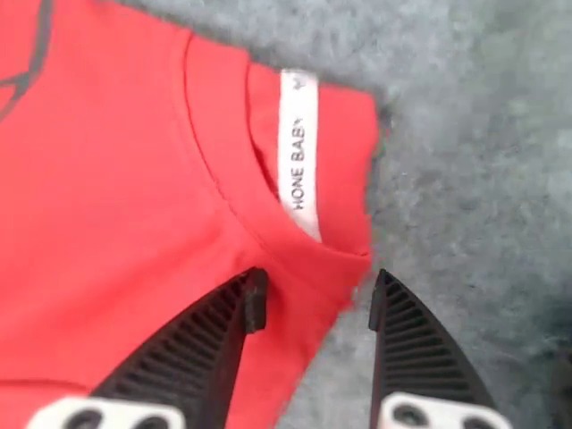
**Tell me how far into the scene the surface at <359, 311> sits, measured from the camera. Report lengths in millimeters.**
Relative to the camera, the surface at <359, 311> sits at a depth of 146mm.

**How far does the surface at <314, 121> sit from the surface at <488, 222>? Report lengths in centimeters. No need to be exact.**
The straight-line distance between the surface at <488, 222> and the surface at <314, 121> is 8cm.

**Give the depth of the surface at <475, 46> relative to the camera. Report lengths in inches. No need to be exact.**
Seen from the camera, the surface at <475, 46> lies at a depth of 5in.

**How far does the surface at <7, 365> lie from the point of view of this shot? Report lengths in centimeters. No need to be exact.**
The surface at <7, 365> is at a depth of 13cm.

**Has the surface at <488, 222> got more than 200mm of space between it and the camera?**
no

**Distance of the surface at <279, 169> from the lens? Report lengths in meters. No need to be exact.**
The depth of the surface at <279, 169> is 0.13m.

